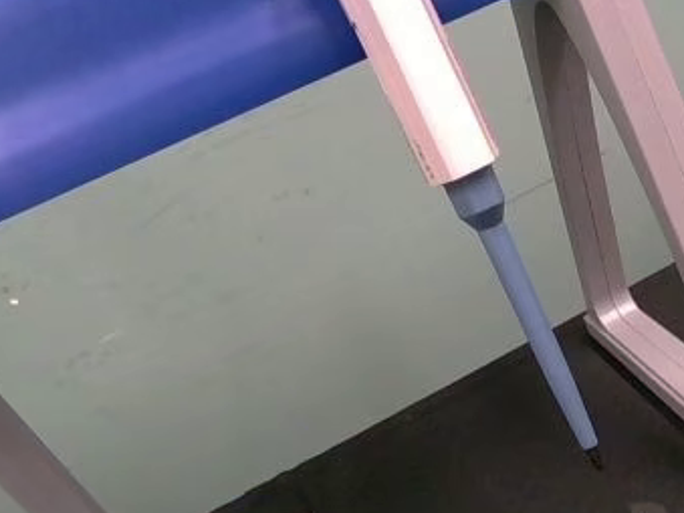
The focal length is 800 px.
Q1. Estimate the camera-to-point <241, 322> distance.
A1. 72.6 cm.

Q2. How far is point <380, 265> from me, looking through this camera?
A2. 73.1 cm.

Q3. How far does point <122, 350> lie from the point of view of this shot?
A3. 71.4 cm.

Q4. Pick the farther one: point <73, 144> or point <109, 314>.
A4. Point <109, 314>.

